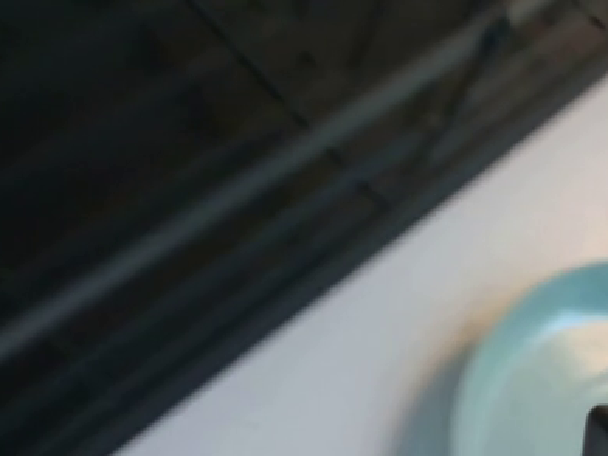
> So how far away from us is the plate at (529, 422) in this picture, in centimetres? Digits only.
31.7
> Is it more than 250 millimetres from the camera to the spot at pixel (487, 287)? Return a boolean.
true
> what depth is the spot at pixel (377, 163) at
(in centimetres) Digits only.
34.7
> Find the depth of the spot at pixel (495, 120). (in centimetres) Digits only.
37.0
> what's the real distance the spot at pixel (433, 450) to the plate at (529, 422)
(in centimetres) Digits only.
3.6
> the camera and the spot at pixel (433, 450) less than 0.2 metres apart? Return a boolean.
false
